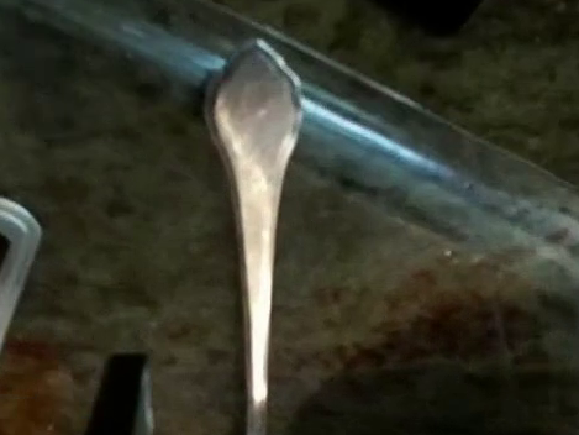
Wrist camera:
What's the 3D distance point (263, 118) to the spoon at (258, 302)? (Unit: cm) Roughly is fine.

5

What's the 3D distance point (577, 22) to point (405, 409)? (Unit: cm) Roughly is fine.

19

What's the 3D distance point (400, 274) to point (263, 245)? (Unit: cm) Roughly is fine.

3

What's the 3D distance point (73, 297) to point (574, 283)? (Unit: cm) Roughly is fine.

12

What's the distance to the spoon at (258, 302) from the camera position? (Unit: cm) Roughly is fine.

20

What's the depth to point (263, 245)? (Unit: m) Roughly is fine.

0.19

